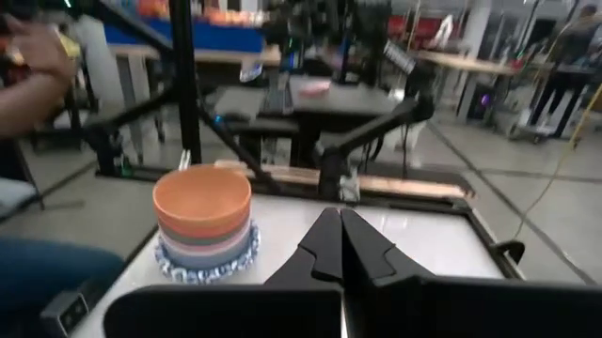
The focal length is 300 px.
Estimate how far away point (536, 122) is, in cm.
488.2
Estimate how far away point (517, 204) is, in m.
2.984
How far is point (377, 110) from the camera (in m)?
1.276
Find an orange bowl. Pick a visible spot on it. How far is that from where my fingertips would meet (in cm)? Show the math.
Where the fingertips would meet: at (334, 222), depth: about 10.9 cm
Orange bowl: at (201, 195), depth: about 55.6 cm
Ahead = object depth - fingertip depth = 55.6 - 10.9 = 44.7 cm
Right of the fingertips: about -20.0 cm
Down from the fingertips: about 2.7 cm
Distance = sqrt(ahead^2 + right^2 + down^2) = sqrt(44.7^2 + (-20.0)^2 + 2.7^2) = 49.0 cm
